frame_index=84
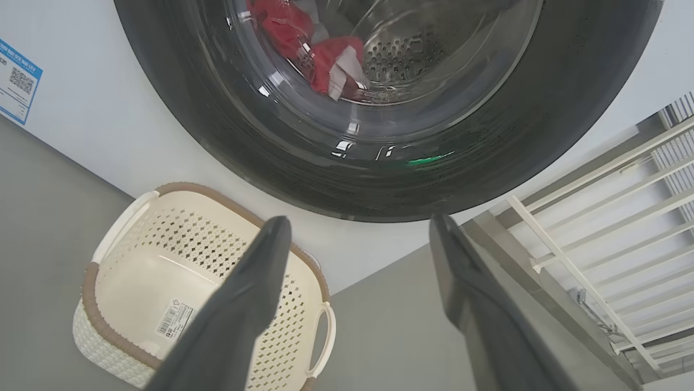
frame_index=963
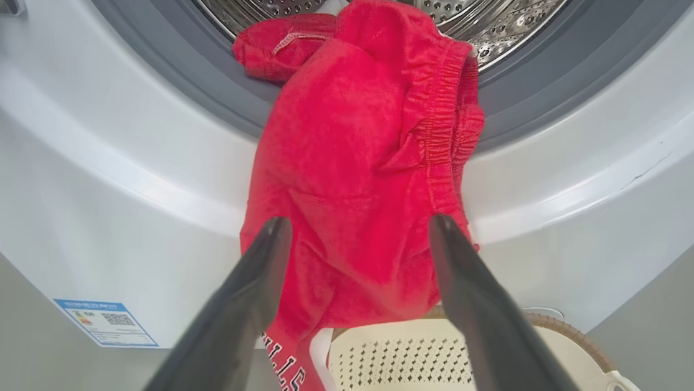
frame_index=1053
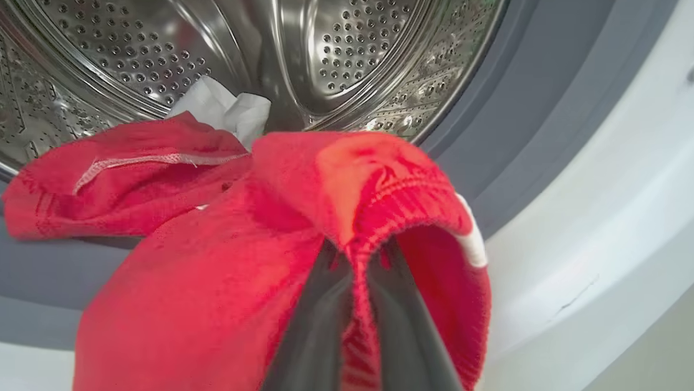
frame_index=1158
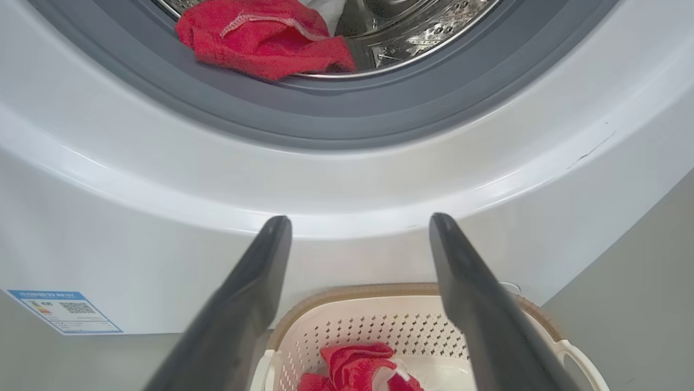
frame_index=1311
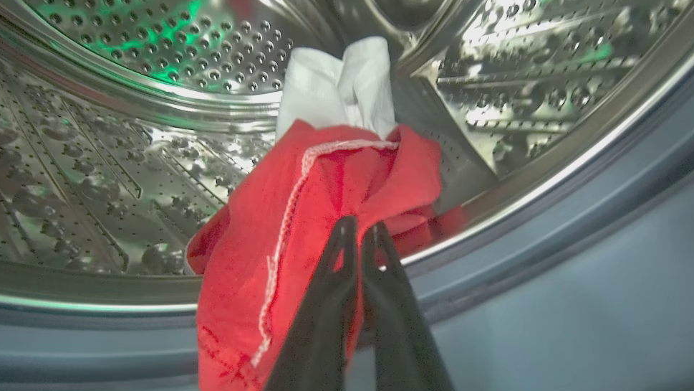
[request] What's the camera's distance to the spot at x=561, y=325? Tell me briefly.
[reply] About 133 mm from the camera.
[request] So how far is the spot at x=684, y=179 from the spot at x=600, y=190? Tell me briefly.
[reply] 28 mm or so.
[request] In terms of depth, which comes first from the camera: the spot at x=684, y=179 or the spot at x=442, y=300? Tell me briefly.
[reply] The spot at x=684, y=179 is closest.
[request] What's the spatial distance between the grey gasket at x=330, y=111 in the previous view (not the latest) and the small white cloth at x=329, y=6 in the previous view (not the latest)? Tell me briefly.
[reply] Roughly 242 mm in a straight line.
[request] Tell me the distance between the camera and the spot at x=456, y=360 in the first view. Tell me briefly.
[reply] I'd estimate 941 mm.
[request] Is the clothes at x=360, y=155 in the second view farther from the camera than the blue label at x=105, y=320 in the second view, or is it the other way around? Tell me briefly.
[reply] Probably the blue label.
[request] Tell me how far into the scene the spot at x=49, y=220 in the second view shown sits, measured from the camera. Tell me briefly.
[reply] 275 mm from the camera.
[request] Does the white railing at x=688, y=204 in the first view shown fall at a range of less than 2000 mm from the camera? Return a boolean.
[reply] true
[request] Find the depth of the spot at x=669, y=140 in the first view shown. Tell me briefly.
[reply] 1197 mm or so.
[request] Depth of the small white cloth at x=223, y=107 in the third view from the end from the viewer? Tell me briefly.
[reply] It's about 356 mm away.
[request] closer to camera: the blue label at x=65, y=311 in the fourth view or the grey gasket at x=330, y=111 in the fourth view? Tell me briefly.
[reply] The grey gasket, it seems.
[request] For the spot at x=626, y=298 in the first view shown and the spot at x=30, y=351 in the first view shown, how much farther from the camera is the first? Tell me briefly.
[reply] Roughly 1354 mm.
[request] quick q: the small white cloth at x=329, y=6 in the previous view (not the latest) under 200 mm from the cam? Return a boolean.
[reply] false
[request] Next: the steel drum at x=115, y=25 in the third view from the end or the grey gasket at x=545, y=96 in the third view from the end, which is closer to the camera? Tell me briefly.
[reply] The grey gasket is in front.
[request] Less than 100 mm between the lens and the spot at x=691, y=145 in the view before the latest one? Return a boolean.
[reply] false
